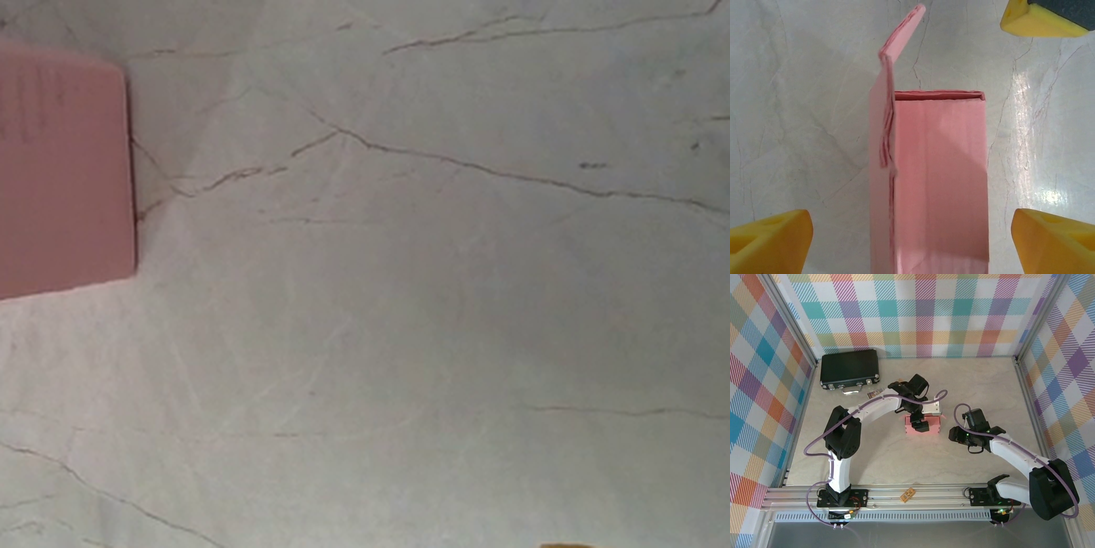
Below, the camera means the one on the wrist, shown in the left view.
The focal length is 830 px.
From this vantage point, how far off is point (x=508, y=154)?

Depth: 13.0 centimeters.

Tell me: point (x=106, y=272) or point (x=603, y=395), which is nearer the camera?

That would be point (x=603, y=395).

distance camera point (x=312, y=412)

14.7 centimeters from the camera.

What distance is point (x=704, y=515) from the camera at?

Maybe 12.2 centimeters.

Which is further off, point (x=227, y=95) or point (x=3, y=104)?

Point (x=227, y=95), I'd say.

Using depth, how far is point (x=3, y=104) from point (x=312, y=412)?

roughly 7.3 centimeters

I'd like to know the distance between point (x=704, y=515) and point (x=106, y=272).

Approximately 10.9 centimeters.

